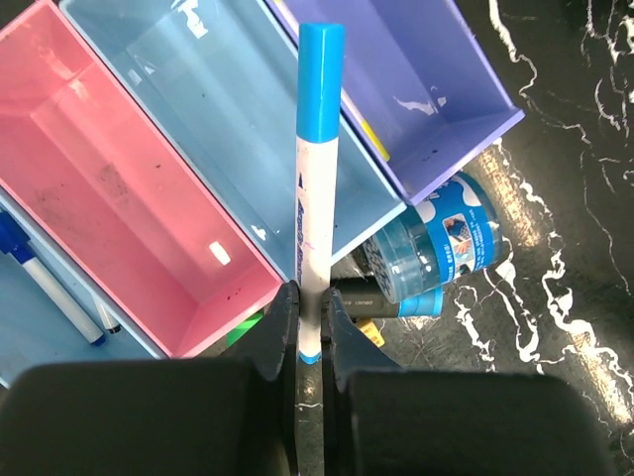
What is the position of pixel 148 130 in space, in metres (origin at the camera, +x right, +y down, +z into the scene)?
(-0.107, -0.070, 0.241)

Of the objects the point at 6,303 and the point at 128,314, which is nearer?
the point at 128,314

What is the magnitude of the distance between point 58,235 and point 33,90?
0.091 meters

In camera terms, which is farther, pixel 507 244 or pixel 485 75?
pixel 507 244

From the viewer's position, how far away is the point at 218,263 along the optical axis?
267mm

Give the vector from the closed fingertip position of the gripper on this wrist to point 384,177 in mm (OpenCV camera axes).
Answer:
(37, -53, 53)

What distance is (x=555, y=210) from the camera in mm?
294

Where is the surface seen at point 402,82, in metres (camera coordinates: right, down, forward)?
(0.055, -0.104, 0.253)

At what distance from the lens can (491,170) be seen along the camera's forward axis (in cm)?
28.0

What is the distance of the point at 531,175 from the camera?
285 mm

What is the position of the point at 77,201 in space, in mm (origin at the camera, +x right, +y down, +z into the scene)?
(-139, -23, 220)

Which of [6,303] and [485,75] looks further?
[6,303]

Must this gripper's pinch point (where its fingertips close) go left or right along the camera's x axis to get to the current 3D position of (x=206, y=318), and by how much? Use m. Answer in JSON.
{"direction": "left", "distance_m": 0.066}

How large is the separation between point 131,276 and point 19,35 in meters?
0.124

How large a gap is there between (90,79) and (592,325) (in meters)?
0.416

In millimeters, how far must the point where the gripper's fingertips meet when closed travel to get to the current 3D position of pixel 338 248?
56

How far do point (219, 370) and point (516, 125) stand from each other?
295 mm

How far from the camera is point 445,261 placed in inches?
8.74

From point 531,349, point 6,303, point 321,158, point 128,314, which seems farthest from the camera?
point 531,349

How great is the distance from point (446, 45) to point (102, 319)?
270 mm

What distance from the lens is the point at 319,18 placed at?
0.239 m

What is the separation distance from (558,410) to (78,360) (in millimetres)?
41

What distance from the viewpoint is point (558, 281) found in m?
0.308

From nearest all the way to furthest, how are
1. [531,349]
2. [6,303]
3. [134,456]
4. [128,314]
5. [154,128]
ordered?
[134,456] < [154,128] < [128,314] < [6,303] < [531,349]

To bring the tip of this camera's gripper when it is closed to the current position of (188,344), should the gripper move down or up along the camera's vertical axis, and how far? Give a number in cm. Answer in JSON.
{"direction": "down", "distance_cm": 3.8}

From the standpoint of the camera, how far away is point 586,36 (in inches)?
10.51

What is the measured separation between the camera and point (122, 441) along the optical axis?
1.17 inches
